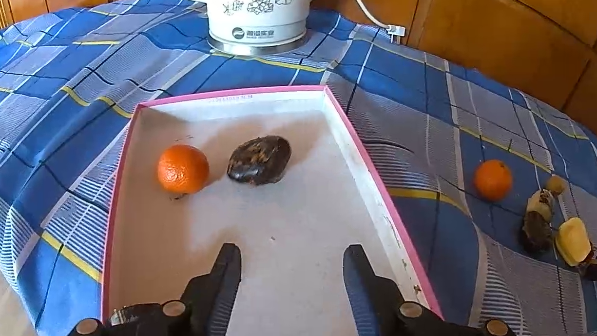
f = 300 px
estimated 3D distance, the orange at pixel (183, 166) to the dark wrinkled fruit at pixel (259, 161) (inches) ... 2.1
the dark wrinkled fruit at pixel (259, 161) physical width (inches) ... 1.7
